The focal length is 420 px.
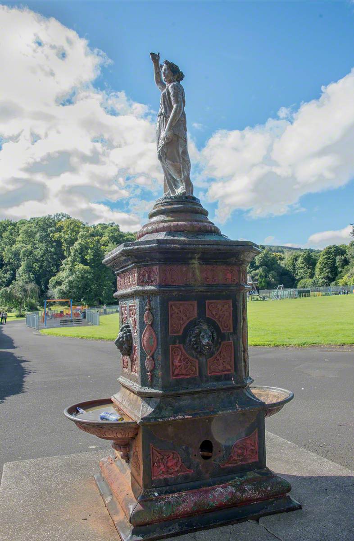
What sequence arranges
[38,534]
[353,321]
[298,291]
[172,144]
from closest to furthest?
[38,534] < [172,144] < [353,321] < [298,291]

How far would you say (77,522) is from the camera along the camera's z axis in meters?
3.06

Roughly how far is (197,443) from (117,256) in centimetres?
155

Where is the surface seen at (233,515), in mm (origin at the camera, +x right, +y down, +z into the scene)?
(404, 1732, 2973)

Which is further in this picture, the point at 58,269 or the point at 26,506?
the point at 58,269

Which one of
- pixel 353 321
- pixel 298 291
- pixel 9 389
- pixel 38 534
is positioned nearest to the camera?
pixel 38 534

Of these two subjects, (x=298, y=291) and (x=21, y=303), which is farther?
(x=298, y=291)

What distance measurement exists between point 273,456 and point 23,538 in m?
2.45

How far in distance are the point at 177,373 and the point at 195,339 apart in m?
0.29

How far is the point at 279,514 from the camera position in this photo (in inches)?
120

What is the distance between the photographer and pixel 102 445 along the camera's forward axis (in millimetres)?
5094

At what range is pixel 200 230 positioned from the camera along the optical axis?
11.4ft

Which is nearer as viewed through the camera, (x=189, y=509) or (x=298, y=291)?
(x=189, y=509)

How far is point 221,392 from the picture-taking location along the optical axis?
3260 millimetres

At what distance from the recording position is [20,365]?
38.8 ft

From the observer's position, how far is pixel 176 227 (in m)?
3.45

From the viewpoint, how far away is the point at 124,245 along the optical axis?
3221mm

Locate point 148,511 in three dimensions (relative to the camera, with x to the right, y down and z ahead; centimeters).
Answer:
(-19, 163, 283)

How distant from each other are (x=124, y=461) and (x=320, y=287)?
2787 inches

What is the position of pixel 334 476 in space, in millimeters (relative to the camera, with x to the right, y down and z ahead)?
(1381, 1799, 3668)

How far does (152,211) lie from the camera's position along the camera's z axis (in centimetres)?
379

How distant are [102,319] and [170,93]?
31252mm

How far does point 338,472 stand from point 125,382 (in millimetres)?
2080
